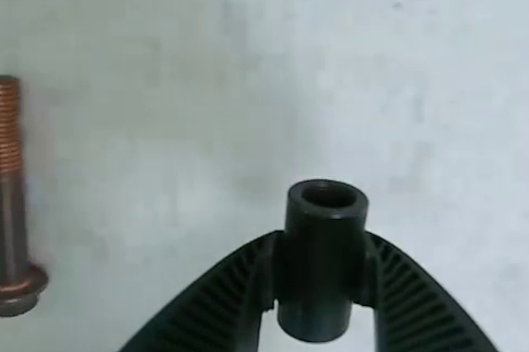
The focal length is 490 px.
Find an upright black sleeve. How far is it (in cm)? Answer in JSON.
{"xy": [320, 280], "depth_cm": 11.6}
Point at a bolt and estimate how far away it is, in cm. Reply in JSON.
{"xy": [7, 198], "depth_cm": 14.6}
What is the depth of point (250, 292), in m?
0.104
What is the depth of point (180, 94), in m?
0.141
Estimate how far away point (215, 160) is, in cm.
14.9
